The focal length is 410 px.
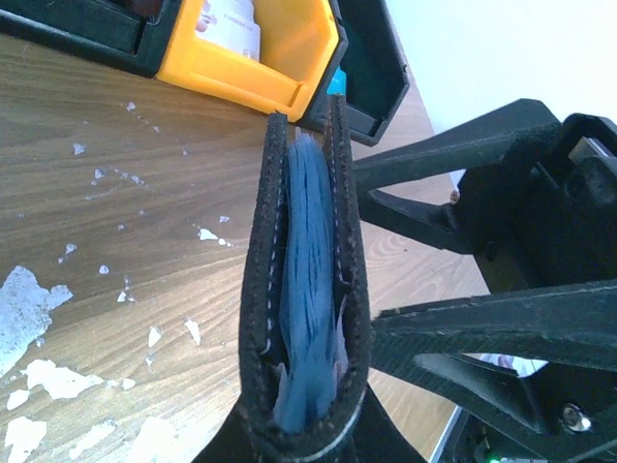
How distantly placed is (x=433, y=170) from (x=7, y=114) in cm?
18.8

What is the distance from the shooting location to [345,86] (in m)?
0.411

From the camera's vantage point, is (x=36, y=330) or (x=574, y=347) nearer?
(x=574, y=347)

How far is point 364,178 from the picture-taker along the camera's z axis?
0.135 m

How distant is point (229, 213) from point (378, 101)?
213mm

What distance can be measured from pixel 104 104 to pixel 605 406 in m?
0.250

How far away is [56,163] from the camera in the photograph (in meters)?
0.193

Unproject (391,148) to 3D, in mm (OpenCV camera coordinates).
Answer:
(104, -104, 510)

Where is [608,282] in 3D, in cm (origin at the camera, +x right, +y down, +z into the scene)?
(6.9, 1.2, 9.2)

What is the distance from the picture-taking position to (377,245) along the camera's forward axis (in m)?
0.413

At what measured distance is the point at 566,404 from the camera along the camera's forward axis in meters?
0.109

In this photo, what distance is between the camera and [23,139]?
0.185 metres

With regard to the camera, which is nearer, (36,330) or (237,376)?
(36,330)

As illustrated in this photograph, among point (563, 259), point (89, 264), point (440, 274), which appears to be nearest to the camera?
point (563, 259)

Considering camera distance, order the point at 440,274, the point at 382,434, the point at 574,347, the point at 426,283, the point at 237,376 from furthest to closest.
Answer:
1. the point at 440,274
2. the point at 426,283
3. the point at 237,376
4. the point at 574,347
5. the point at 382,434

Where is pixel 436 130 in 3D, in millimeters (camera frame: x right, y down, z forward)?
(224, -177, 711)

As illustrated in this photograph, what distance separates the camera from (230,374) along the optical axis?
0.235 m

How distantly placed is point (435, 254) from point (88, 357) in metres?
0.433

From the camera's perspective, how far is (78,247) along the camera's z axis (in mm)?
190

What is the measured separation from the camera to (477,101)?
66.5cm

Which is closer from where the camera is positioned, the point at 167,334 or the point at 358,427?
the point at 358,427

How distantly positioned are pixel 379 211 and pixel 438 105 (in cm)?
62.4

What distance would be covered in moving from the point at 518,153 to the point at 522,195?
0.022m
